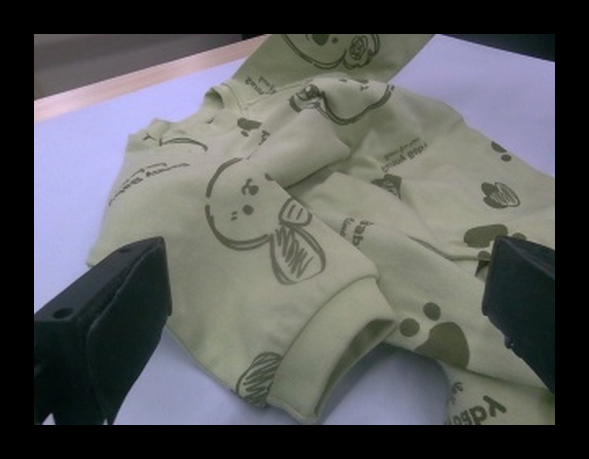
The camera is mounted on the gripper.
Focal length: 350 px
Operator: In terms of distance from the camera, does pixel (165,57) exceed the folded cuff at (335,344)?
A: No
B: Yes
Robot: B
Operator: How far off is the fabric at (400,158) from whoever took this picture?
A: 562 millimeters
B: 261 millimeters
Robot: B
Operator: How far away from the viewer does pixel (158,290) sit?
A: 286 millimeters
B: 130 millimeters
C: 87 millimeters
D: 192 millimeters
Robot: C
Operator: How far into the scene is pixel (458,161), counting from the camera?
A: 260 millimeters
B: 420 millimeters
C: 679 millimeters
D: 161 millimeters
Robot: A
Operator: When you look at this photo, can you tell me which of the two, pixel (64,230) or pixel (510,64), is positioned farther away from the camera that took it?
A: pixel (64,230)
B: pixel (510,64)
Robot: B
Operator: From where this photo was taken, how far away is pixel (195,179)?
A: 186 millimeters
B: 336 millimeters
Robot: A
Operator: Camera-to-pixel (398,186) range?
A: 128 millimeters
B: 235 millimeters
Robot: B
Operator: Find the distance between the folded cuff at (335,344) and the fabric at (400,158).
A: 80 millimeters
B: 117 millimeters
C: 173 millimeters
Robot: C
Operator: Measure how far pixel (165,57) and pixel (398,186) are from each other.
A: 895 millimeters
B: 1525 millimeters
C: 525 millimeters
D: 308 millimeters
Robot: B
